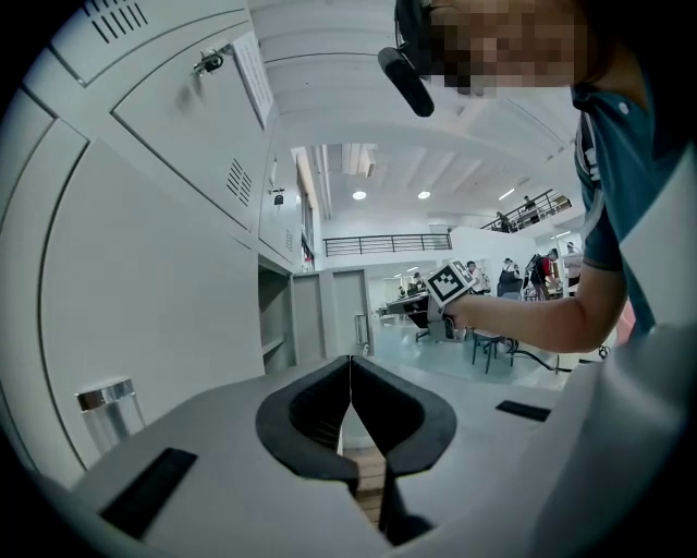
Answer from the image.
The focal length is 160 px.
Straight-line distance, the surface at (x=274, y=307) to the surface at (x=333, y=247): 577 cm.
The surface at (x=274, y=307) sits 57 cm from the camera.
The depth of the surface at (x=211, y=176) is 16 cm.
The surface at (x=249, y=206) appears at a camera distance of 27 cm.
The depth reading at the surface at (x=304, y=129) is 111 cm.
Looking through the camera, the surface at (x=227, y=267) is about 20 cm away.
